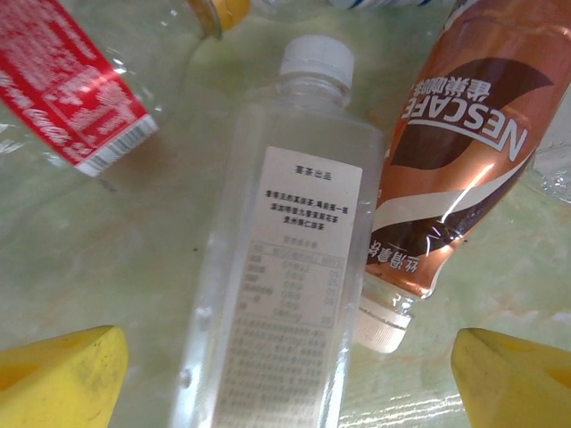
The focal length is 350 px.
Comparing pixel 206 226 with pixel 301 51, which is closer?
pixel 301 51

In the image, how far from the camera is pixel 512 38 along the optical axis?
0.128 meters

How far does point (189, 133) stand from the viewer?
166 millimetres

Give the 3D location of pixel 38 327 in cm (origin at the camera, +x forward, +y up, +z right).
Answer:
(15.0, -4.9, -10.7)

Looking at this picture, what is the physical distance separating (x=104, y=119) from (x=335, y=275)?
0.301 feet

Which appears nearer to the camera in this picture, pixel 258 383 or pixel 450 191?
pixel 258 383

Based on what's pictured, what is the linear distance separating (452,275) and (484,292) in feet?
0.067

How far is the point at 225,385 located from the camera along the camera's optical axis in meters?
0.105

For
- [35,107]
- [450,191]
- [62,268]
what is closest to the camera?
[35,107]

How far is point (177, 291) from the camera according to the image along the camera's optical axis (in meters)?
0.160

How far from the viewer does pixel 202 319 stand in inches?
4.55

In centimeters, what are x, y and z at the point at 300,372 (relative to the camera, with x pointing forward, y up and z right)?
(10.8, -4.9, 0.5)

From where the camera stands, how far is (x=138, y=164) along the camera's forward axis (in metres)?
0.161

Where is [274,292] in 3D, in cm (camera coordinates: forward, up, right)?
(10.9, -2.5, -0.3)

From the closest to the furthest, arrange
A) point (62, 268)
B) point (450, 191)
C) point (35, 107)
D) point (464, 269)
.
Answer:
point (35, 107) < point (450, 191) < point (62, 268) < point (464, 269)

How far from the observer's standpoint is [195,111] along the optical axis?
16.7 cm

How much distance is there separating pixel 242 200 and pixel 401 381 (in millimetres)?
127

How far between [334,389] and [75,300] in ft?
0.383

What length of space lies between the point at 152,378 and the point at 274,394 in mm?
77

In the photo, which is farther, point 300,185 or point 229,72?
point 229,72

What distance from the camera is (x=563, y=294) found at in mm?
190

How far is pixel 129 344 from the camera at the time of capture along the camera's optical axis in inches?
6.09

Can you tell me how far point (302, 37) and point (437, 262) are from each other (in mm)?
105
